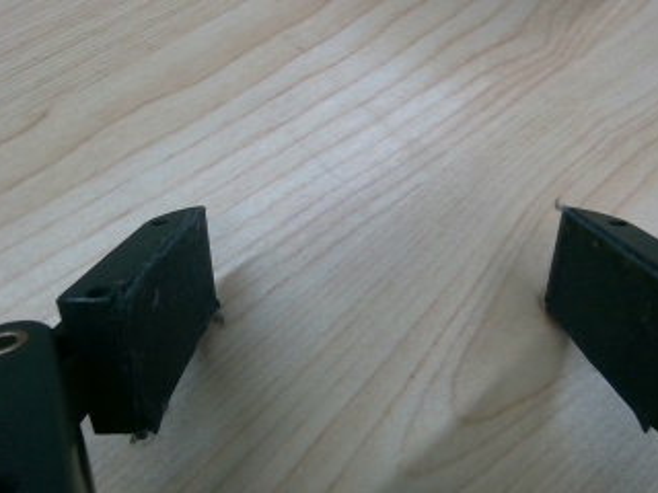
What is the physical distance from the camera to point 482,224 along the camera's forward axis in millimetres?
109

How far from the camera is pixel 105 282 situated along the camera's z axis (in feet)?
0.21

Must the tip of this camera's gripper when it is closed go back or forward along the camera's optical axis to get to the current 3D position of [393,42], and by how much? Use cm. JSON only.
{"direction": "forward", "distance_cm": 2.4}

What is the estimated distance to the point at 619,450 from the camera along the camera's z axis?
0.286ft

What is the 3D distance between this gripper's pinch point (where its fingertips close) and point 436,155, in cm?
3.0

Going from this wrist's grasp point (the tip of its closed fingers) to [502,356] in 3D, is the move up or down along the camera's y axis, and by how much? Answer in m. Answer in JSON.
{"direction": "down", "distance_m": 0.022}

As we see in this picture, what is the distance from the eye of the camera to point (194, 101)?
0.418 feet

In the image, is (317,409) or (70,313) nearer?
(70,313)

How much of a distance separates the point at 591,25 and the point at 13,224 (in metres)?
0.17

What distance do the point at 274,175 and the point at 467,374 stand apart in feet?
0.22

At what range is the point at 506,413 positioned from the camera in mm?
91

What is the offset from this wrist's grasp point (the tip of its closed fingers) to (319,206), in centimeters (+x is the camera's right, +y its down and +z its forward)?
(-1.7, -1.2, 0.1)

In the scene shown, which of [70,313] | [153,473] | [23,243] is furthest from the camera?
[23,243]

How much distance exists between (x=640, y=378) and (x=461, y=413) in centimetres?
3.6

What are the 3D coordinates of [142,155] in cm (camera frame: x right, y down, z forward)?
(-4.9, -2.4, 12.1)

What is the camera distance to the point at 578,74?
0.13 meters

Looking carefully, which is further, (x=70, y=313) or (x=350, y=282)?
(x=350, y=282)

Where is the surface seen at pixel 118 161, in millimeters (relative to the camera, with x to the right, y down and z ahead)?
(-55, -23, 120)

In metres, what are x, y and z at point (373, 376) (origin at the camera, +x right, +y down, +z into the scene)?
(0.010, 0.028, 0.095)

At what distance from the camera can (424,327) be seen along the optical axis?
0.325 ft

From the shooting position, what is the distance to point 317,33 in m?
0.14

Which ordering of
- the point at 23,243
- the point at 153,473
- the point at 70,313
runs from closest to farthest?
the point at 70,313 < the point at 153,473 < the point at 23,243

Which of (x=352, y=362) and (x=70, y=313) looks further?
(x=352, y=362)

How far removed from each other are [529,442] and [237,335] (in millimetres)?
65

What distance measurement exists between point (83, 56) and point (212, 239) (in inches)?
2.97

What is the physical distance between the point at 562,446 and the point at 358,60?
0.11 m

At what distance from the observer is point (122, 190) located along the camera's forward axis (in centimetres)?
11.6
